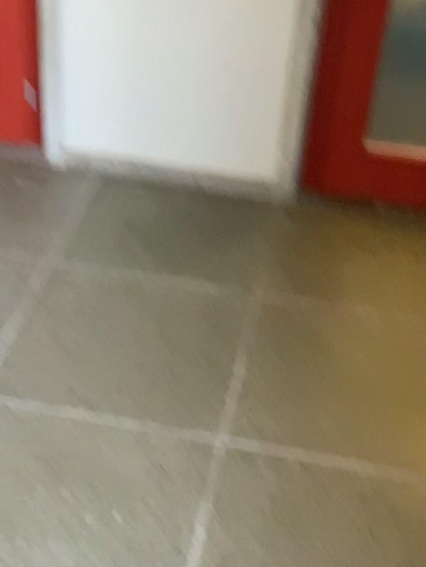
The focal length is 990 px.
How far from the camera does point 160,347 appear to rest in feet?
10.1

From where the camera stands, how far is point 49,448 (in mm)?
2720

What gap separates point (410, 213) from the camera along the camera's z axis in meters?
3.79

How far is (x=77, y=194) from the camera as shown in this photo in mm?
3731

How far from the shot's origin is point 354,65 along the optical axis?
139 inches

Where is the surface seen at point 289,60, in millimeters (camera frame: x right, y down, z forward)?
(277, -803, 3517)

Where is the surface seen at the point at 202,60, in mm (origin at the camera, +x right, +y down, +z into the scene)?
(-39, -818, 3583)

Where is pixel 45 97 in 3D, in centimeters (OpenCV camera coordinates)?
(-65, -72, 381)

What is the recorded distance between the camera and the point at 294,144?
370 cm

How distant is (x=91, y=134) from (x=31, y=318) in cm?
100

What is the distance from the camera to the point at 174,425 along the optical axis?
2818 millimetres

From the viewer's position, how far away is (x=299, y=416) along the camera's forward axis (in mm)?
2879

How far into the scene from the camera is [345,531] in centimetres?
256
